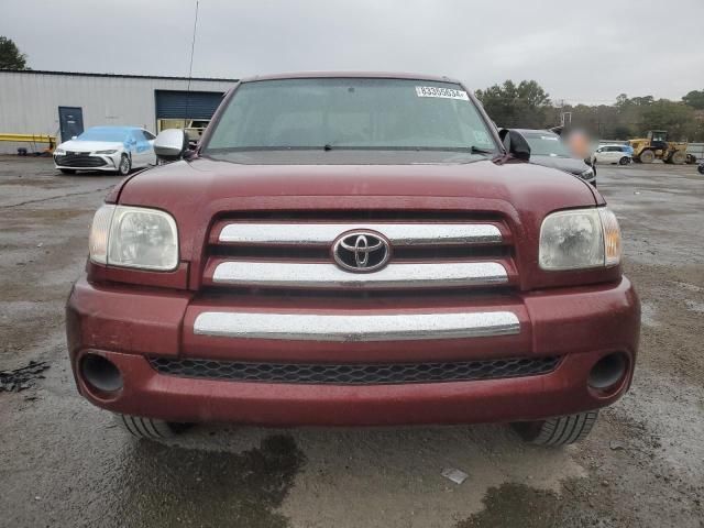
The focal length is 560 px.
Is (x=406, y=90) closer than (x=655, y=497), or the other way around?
(x=655, y=497)

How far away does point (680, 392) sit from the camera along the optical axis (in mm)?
3055

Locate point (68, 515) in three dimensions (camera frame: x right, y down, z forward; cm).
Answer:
(-100, 89, 198)

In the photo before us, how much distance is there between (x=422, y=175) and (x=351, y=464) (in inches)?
47.9

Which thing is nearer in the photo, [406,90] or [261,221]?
[261,221]

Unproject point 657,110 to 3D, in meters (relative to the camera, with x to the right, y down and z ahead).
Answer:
(31.25, -15.71, 57.38)

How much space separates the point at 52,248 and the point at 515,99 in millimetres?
69939

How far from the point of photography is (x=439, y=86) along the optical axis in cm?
336

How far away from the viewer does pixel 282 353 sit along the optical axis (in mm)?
1691

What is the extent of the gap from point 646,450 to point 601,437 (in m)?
0.19

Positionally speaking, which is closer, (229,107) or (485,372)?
(485,372)

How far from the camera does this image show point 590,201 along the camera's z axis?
1952 millimetres

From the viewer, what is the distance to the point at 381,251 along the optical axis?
69.5 inches

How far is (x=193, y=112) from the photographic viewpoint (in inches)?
1226

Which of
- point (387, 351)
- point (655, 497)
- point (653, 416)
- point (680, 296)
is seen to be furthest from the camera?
point (680, 296)

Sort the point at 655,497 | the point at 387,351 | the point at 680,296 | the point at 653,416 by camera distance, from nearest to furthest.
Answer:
the point at 387,351 → the point at 655,497 → the point at 653,416 → the point at 680,296

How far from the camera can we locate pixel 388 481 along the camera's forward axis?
7.20 ft

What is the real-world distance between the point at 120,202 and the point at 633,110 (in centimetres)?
5604

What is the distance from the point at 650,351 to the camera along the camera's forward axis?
3.64 meters

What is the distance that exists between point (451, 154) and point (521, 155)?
533 mm

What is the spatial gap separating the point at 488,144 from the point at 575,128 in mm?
6144

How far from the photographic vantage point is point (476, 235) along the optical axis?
71.4 inches

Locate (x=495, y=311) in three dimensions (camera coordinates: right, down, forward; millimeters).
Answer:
(447, 149, 1746)
